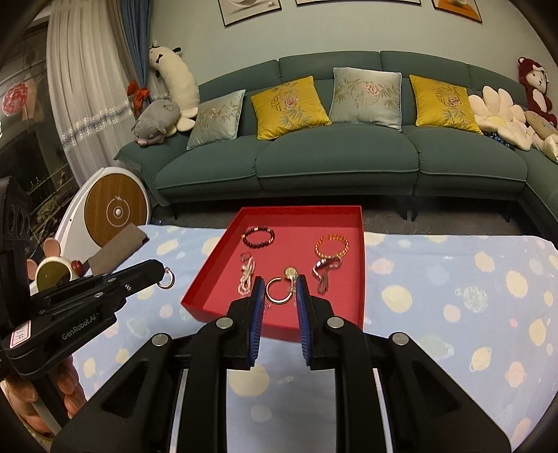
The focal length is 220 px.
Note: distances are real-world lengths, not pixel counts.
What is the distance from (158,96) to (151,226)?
1.69 meters

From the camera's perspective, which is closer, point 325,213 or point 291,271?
point 291,271

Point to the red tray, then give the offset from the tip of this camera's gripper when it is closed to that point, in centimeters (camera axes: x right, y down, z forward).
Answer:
(223, 240), offset (-10.1, -1.0, 24.6)

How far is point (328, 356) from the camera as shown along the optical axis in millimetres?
65

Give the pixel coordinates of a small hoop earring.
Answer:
[167, 278]

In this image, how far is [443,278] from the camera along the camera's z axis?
0.829 ft

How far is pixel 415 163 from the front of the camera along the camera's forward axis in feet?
2.30

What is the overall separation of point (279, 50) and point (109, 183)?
1428mm

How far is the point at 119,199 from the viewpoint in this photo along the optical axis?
96.7 cm

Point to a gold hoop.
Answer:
(278, 290)

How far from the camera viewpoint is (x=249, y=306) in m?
0.09

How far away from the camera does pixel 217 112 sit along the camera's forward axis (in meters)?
1.22

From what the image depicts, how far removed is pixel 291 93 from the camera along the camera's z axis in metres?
1.09

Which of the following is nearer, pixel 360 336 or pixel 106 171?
pixel 360 336

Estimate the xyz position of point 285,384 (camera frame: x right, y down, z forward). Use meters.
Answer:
(0.007, 0.184, 0.199)

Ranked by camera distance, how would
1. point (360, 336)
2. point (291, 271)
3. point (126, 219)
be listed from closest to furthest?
point (360, 336)
point (291, 271)
point (126, 219)

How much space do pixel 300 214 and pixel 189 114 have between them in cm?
147.1

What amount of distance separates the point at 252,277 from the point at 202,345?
0.29m

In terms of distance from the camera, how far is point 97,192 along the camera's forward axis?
831mm

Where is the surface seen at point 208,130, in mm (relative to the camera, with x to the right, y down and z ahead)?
(-462, -623, 1244)
